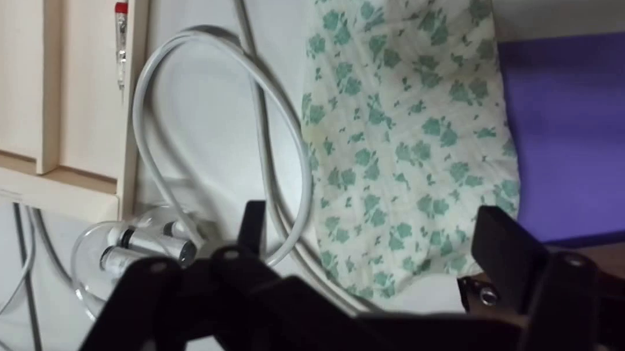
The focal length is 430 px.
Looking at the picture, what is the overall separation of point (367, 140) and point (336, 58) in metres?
0.069

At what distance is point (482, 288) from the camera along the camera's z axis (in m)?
0.314

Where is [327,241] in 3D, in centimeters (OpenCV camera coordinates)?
(1.3, 5.8, 37.5)

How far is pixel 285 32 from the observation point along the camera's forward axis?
0.339 m

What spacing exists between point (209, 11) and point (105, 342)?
32.1 cm

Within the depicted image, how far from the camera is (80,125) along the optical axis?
1.342ft

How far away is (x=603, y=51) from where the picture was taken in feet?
0.952

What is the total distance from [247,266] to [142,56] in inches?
12.77

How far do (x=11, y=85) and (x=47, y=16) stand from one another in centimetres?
9.1

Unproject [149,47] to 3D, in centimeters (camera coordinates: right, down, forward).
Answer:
(-14.6, -11.5, 37.4)

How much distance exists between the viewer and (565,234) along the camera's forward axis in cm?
32.5

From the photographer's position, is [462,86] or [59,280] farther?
[59,280]

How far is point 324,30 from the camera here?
13.01 inches

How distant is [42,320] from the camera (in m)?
0.500

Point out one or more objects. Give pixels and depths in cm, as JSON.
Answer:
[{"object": "cloth", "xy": [407, 118], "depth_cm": 33.2}, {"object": "wooden tray", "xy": [51, 66], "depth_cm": 39.0}]

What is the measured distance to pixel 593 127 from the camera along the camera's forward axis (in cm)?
30.3

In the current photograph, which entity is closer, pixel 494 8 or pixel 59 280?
pixel 494 8

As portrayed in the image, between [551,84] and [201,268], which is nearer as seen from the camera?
[201,268]
